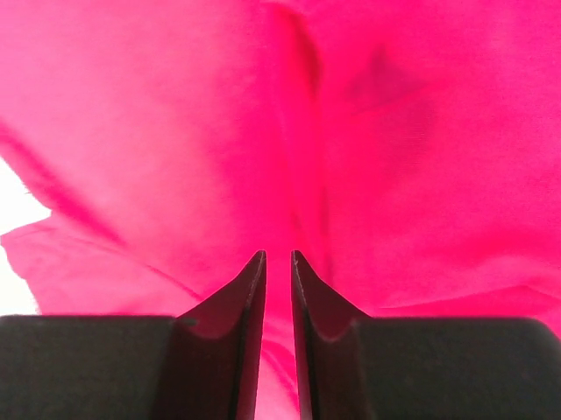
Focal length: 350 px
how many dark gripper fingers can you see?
there are two dark gripper fingers.
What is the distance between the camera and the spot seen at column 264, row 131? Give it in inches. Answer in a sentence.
The scene depth at the spot seen at column 264, row 131 is 6 inches.
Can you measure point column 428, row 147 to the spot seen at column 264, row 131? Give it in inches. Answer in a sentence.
The real-world distance between point column 428, row 147 and the spot seen at column 264, row 131 is approximately 3 inches.
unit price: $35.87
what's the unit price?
$35.87
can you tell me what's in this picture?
a close-up from a gripper camera shows two dark fingers over a wrinkled bright pink cloth, with a bit of white surface at the left edge.
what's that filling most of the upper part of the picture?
it's a bright pink piece of cloth with some folds in it.
